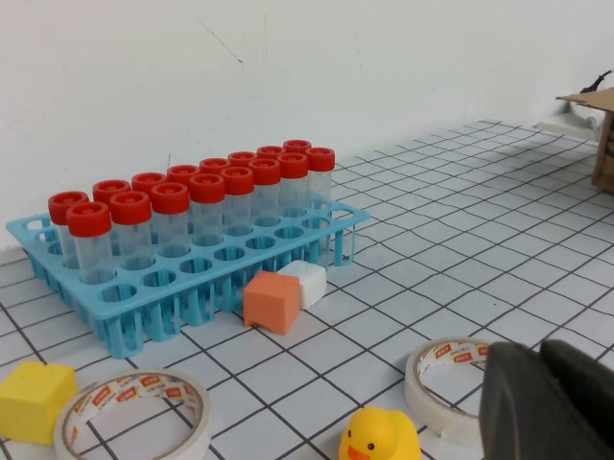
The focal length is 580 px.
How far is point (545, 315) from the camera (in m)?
0.508
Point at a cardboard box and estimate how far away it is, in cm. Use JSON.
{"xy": [589, 98], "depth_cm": 85.7}
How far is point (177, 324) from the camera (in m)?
0.474
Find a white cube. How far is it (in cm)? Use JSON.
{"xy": [310, 273], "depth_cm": 51.2}
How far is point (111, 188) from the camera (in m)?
0.480
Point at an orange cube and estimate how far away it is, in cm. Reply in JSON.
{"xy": [271, 296], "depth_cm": 46.8}
